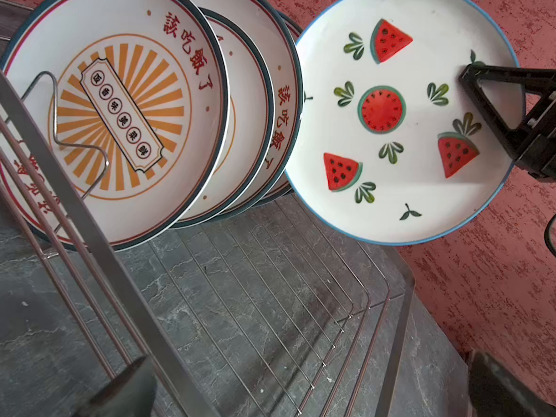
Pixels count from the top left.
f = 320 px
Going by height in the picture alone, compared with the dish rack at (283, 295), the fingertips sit lower.
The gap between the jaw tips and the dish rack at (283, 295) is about 29.2 cm.
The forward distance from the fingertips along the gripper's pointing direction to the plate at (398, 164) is 20.4 cm.
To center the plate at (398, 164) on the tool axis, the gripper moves 8.1 cm right and 2.1 cm down.
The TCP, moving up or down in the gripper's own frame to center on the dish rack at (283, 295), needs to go 18.5 cm down.
